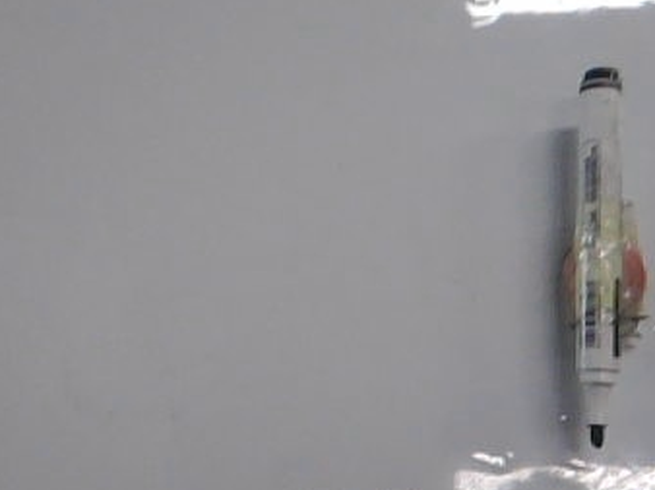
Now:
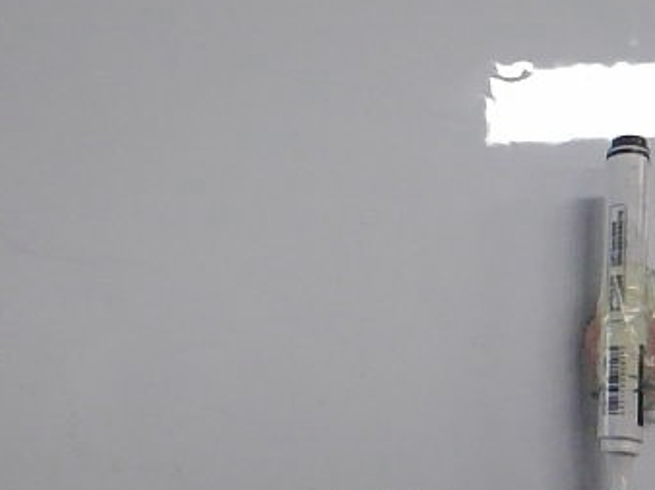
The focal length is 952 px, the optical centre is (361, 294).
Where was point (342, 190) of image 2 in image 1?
[319, 129]
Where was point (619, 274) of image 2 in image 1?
[593, 210]
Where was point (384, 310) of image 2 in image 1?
[366, 249]
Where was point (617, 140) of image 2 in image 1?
[589, 73]
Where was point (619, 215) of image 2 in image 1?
[592, 151]
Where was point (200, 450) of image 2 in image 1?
[194, 393]
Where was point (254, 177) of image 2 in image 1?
[231, 119]
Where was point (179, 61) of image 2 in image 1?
[148, 0]
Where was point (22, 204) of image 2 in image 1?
[2, 157]
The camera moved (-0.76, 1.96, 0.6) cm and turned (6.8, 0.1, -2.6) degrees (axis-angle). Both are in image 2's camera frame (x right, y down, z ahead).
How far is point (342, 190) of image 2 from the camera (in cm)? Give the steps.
Match in image 1: (319, 129)
Lens distortion: small
With the camera's turn undone = (319, 129) rotated by (-6.8, -0.1, 2.6) degrees = (323, 242)
Disparity in y = 242 - 190 = 52 px
Pixels from centre = 242 - 294 = -52 px
Depth = (focal length * move down - pixels from centre * move ahead) / disparity = (952 * 1.96 - (-52) * 0.6) / 52 = (1865.92 - (-31.2)) / 52 = 1897.12 / 52 = 36.5 cm
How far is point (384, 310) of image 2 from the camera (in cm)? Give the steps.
Match in image 1: (366, 249)
Lens distortion: small
With the camera's turn undone = (366, 249) rotated by (-6.8, -0.1, 2.6) degrees = (364, 362)
Disparity in y = 362 - 310 = 52 px
Pixels from centre = 362 - 294 = 68 px
Depth = (focal length * move down - pixels from centre * move ahead) / disparity = (952 * 1.96 - 68 * 0.6) / 52 = (1865.92 - 40.8) / 52 = 1825.12 / 52 = 35.1 cm
